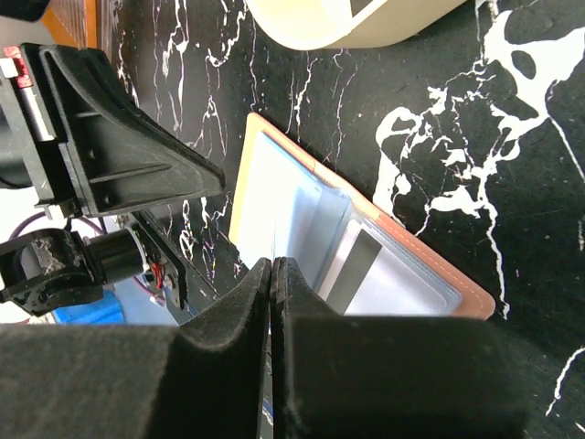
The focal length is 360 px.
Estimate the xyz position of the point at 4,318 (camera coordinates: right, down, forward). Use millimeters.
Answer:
(-284, 94, 349)

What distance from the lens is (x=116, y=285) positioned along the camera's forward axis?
0.737 meters

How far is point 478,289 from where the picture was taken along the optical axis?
5.42 inches

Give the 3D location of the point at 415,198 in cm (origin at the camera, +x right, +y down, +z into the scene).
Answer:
(5.1, -1.0, 14.9)

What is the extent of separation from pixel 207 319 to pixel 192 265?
11.95 inches

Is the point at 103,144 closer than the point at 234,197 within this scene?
Yes

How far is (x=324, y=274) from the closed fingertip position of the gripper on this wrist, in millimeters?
52

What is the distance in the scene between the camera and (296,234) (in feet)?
0.668

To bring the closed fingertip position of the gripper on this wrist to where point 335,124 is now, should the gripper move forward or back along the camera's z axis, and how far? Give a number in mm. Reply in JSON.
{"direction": "forward", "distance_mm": 21}

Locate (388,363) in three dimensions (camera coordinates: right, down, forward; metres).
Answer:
(0.008, 0.012, 0.032)

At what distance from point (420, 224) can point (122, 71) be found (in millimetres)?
343

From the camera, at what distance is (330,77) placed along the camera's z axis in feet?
0.538

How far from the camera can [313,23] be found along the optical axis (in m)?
0.125

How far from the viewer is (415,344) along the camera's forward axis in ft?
0.107

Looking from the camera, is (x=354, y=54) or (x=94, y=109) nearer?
(x=354, y=54)

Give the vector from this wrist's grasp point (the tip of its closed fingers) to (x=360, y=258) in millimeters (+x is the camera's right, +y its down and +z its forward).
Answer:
(40, 0, 21)

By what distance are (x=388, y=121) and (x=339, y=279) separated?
3.21 inches

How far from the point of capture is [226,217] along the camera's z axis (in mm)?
280

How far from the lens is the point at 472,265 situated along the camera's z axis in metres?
0.139

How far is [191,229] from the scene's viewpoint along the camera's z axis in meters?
0.341

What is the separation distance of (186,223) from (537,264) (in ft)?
0.955

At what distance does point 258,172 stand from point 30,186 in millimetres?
148

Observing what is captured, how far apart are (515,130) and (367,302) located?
0.320 ft

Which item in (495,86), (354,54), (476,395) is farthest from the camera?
(354,54)

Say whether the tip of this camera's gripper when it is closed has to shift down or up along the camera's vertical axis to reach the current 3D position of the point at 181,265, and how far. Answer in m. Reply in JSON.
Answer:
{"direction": "down", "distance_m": 0.030}

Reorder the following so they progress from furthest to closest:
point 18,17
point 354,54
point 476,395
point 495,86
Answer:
1. point 18,17
2. point 354,54
3. point 495,86
4. point 476,395

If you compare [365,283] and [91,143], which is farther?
[91,143]
